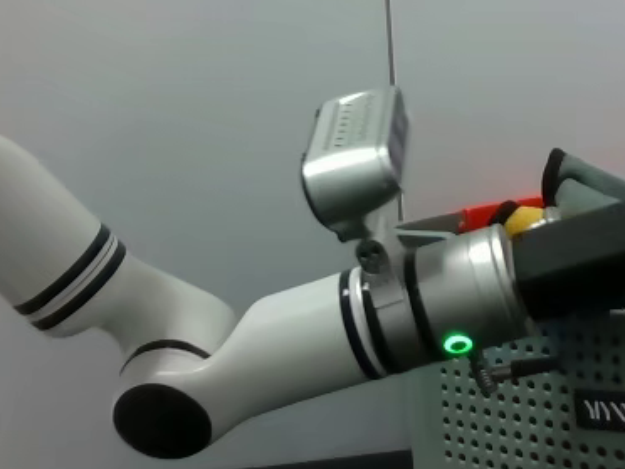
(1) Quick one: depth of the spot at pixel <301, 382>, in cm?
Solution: The camera is 49.4 cm from the spot at pixel <301, 382>.
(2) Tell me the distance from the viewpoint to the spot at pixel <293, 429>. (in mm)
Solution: Close to 784 mm.
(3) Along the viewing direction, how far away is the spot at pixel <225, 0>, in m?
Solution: Roughly 0.730 m from the viewpoint.
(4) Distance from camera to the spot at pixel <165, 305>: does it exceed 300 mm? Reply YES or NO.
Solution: YES
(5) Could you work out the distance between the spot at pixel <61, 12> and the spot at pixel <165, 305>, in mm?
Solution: Roughly 302 mm.
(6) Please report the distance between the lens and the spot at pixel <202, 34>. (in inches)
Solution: About 28.9 in from the camera.
